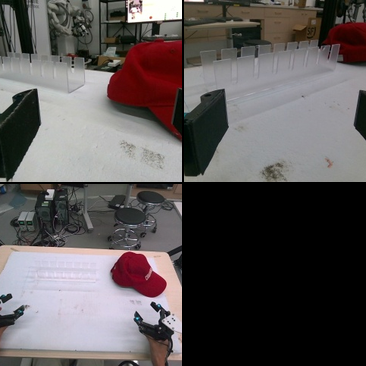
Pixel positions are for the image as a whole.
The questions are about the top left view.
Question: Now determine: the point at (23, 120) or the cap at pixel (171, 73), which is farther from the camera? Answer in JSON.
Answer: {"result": "cap at pixel (171, 73)"}

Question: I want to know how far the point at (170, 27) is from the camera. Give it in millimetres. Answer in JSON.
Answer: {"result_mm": 2745}

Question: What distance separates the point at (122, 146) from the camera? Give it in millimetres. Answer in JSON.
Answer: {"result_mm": 197}

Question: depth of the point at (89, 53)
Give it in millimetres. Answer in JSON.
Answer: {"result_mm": 3702}

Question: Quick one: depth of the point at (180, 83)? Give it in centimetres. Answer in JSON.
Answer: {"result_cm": 23.0}

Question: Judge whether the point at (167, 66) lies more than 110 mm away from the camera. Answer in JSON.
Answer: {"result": true}

